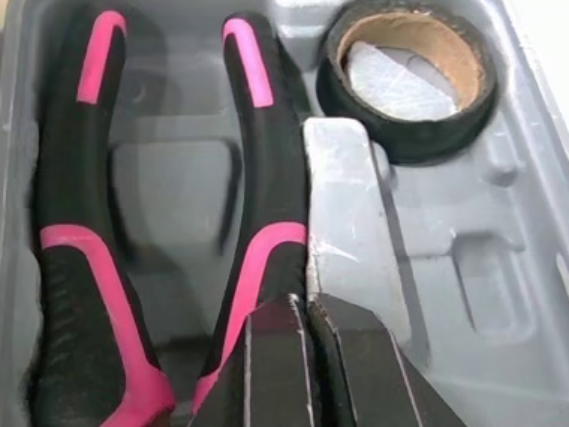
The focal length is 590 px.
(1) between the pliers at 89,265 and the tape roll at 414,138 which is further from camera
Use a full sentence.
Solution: Of the pliers at 89,265 and the tape roll at 414,138, the camera is farther from the tape roll.
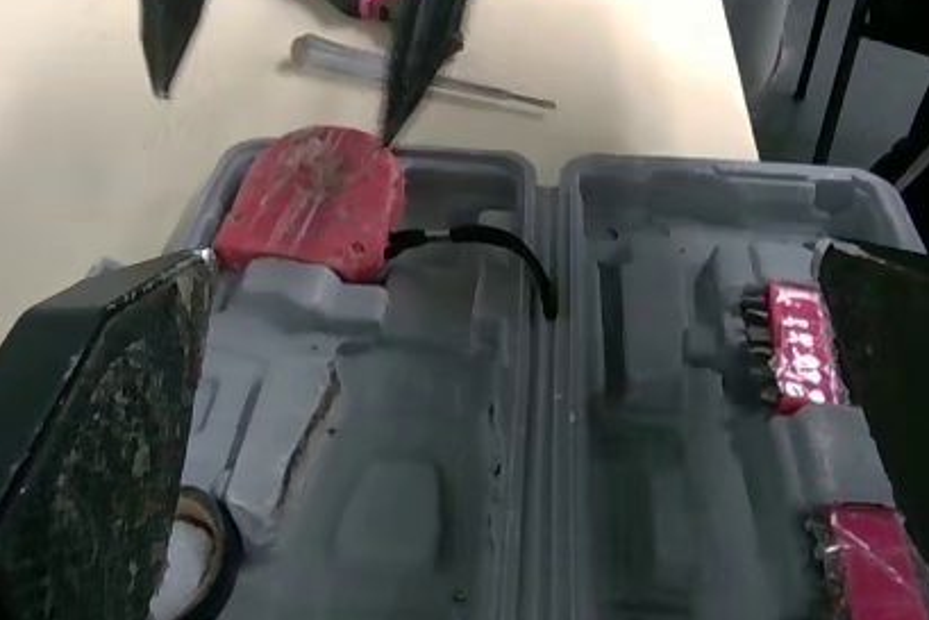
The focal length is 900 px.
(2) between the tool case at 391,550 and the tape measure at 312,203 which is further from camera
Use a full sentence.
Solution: Of the tool case at 391,550 and the tape measure at 312,203, the camera is farther from the tape measure.
